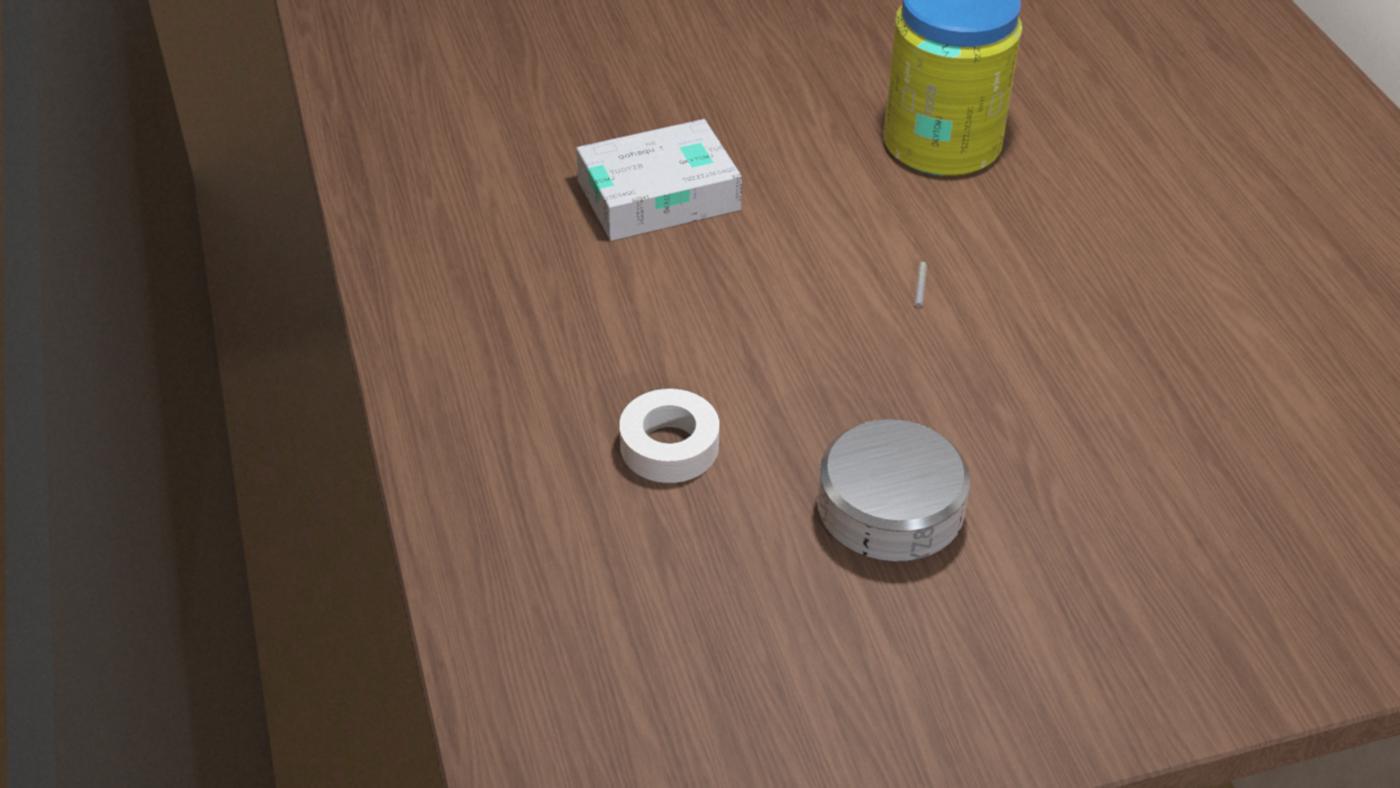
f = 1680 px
Kindly provide the distance between the can at pixel x=893, y=490 and the box at pixel x=658, y=179. Round it.
roughly 32 centimeters
Between the box at pixel x=658, y=179 and the spot at pixel x=13, y=259, which is further from where the shot was taken?
My answer is the box at pixel x=658, y=179.
How far from the camera would you say the spot at pixel x=1059, y=85 is? Round it.
That's 128 centimeters.
depth of the spot at pixel x=645, y=157
Round it.
Depth: 116 centimeters.
Depth reading at the spot at pixel x=1152, y=647? Round it.
Its depth is about 91 centimeters.
